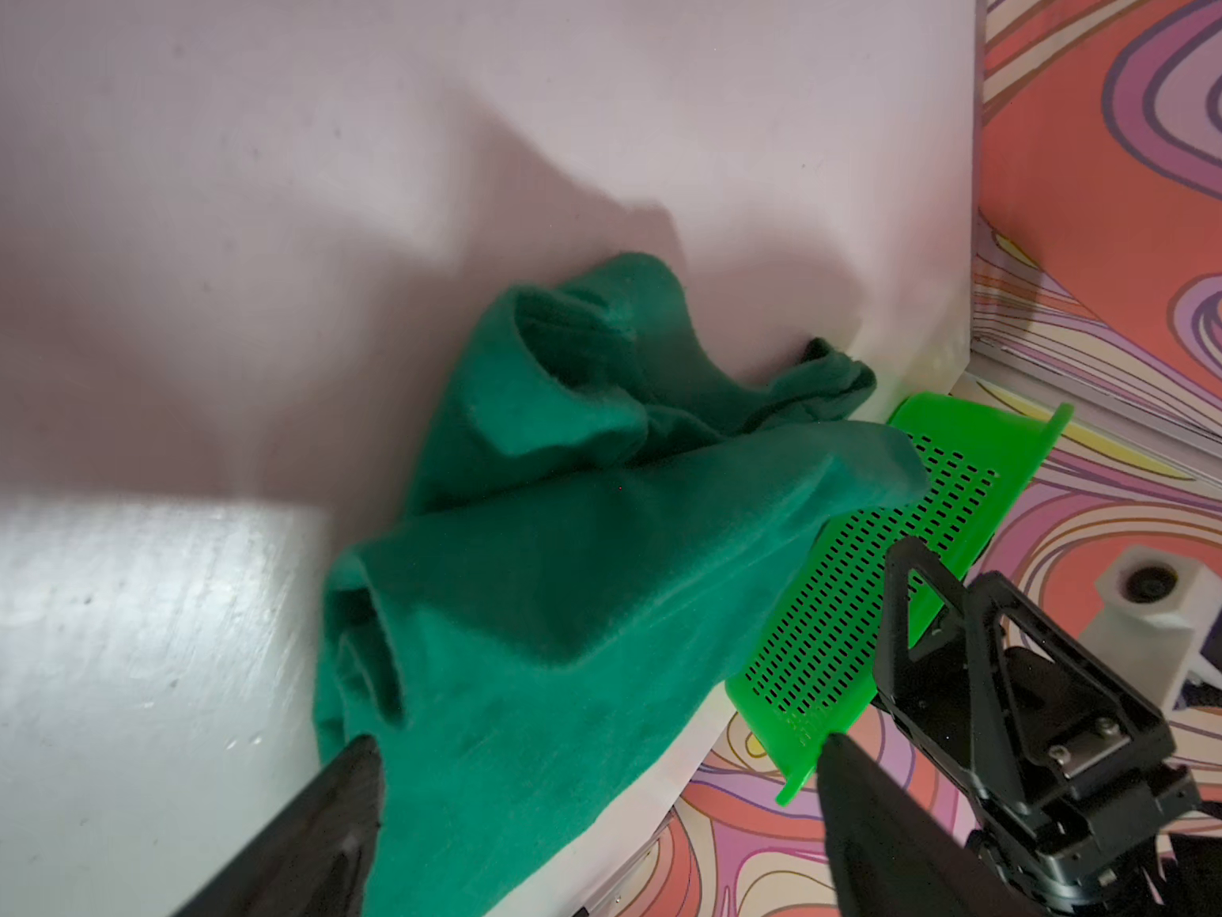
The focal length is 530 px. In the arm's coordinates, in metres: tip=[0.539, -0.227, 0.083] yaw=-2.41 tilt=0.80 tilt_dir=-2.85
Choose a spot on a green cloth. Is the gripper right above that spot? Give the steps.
Green cloth: at (578, 575)
Going straight down, the gripper lands at: (411, 547)
Gap right in the image: about 0.018 m
Gap up in the image: about 0.014 m, ignoring height (the point only appears below the landing spot because of the viewpoint)
Image right, in the arm's axes = (cos(yaw), sin(yaw)) = (cos(-2.41), sin(-2.41)) = (-0.744, -0.668)
Image up, in the arm's axes = (-sin(yaw), cos(yaw)) = (0.668, -0.744)
Move = gap right * image right + gap up * image up = 0.018 * (-0.744, -0.668) + 0.014 * (0.668, -0.744) = (-0.004, -0.022) m
New position = tip + move = (0.539, -0.227) + (-0.004, -0.022) = (0.535, -0.249) m
Length of the move = sqrt((-0.004)^2 + (-0.022)^2) = 0.022 m
Lined up (within 0.02 m)? 0.022 >= 0.02, so no
